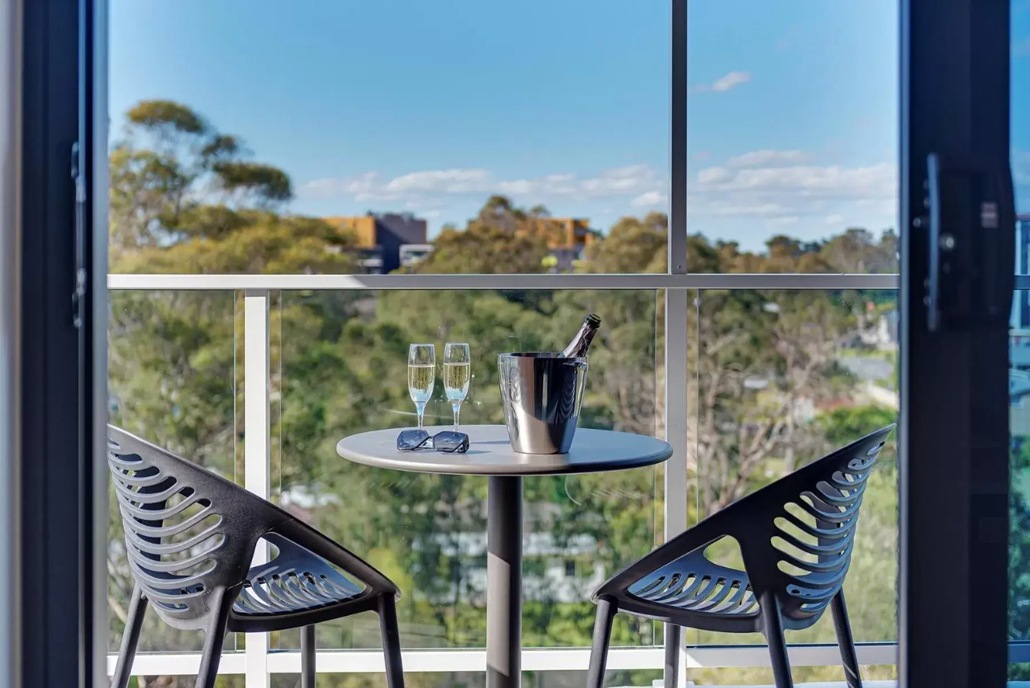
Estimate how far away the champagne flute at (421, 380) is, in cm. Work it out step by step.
Opposite edges: (421, 343), (421, 427)
True span ≈ 20.0 cm
Apparent span = 427 - 343 = 84 px
Focal length ≈ 800 px
Distance from the camera = focal length * true span / apparent span = 800 * 20.0 / 84 = 190.5 cm
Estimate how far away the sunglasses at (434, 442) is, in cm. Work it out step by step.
Opposite edges: (396, 439), (469, 442)
True span ≈ 15.9 cm
Apparent span = sqrt((469 - 396)^2 + (442 - 439)^2) = 73 px
Distance from the camera = focal length * true span / apparent span = 800 * 15.9 / 73 = 174.2 cm
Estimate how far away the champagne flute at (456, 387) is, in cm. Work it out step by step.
Opposite edges: (456, 342), (456, 431)
True span ≈ 20.9 cm
Apparent span = 431 - 342 = 89 px
Distance from the camera = focal length * true span / apparent span = 800 * 20.9 / 89 = 187.9 cm
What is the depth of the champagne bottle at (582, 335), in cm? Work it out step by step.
Opposite edges: (598, 315), (569, 357)
True span ≈ 11.4 cm
Apparent span = sqrt((598 - 569)^2 + (357 - 315)^2) = 51 px
Distance from the camera = focal length * true span / apparent span = 800 * 11.4 / 51 = 178.8 cm
